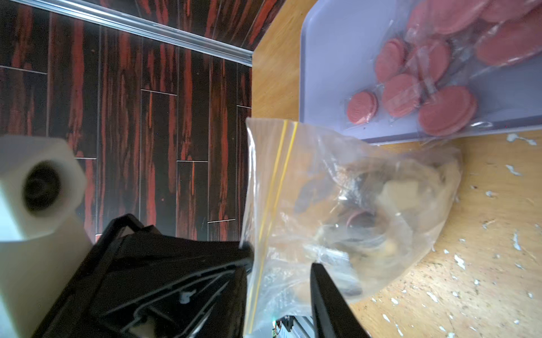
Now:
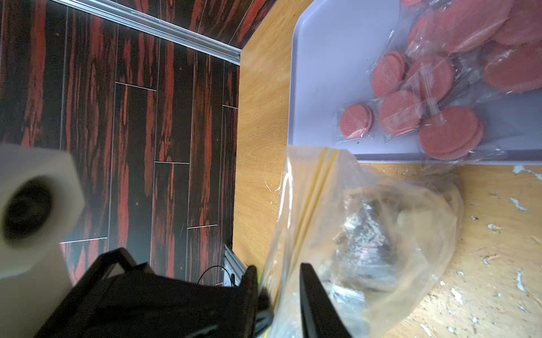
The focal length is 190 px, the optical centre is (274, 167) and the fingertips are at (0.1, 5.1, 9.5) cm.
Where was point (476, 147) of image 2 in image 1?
[469, 122]
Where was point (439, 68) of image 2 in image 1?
[435, 50]
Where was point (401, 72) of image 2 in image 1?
[401, 58]
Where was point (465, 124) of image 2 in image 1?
[459, 101]
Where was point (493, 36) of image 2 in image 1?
[480, 15]
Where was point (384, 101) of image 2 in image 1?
[386, 86]
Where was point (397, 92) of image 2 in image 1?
[397, 76]
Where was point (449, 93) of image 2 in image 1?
[446, 72]
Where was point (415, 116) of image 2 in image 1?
[414, 97]
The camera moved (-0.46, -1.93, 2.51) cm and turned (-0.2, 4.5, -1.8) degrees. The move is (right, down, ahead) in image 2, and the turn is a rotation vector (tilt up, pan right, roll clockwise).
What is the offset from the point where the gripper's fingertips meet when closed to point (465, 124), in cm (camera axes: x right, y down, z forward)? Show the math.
In image 1: (459, 101)
Lens distortion: small
With the camera's turn undone = (459, 101) rotated by (0.2, -4.5, 1.8) degrees = (434, 110)
Disparity in x = 434 - 465 = -31 px
Pixels from centre = 434 - 274 = 160 px
Depth = (focal length * move right - pixels from centre * move ahead) / disparity = (190 * (-0.46) - 160 * 2.51) / (-31) = (-87.4 - 401.6) / (-31) = -489 / (-31) = 15.8 cm
Right of the camera ≈ 16.0 cm
Down from the camera ≈ -3.4 cm
Offset = (right, down, depth) - fingertips = (16.0, -3.4, 15.8) - (0.1, 5.1, 9.5) = (15.9, -8.5, 6.3) cm
Between the fingers? no
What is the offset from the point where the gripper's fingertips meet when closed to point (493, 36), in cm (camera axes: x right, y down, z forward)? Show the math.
In image 1: (480, 15)
Lens distortion: small
With the camera's turn undone = (480, 15) rotated by (0.2, -4.5, 1.8) degrees = (455, 31)
Disparity in x = 455 - 493 = -38 px
Pixels from centre = 455 - 274 = 181 px
Depth = (focal length * move right - pixels from centre * move ahead) / disparity = (190 * (-0.46) - 181 * 2.51) / (-38) = (-87.4 - 454.31) / (-38) = -541.71 / (-38) = 14.3 cm
Right of the camera ≈ 16.6 cm
Down from the camera ≈ -9.4 cm
Offset = (right, down, depth) - fingertips = (16.6, -9.4, 14.3) - (0.1, 5.1, 9.5) = (16.5, -14.5, 4.8) cm
Between the fingers? no
